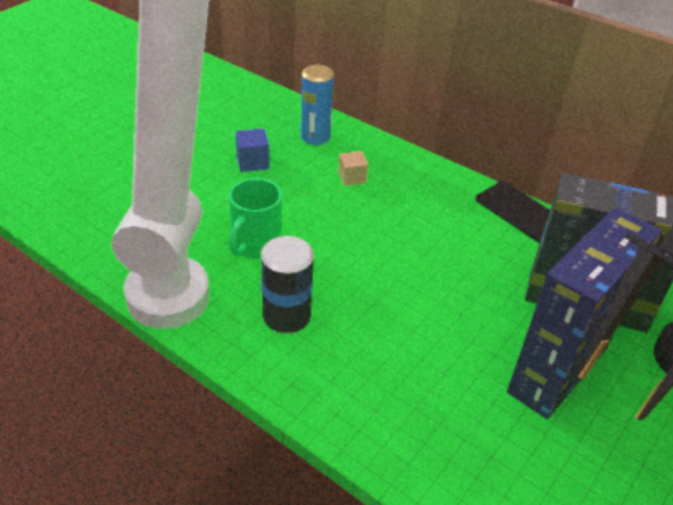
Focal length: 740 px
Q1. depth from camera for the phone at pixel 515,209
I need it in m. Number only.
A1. 1.19

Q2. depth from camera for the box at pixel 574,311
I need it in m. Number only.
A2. 0.80

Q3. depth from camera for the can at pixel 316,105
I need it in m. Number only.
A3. 1.25

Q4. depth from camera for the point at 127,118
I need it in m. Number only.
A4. 1.34

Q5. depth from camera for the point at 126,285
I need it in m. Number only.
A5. 0.99

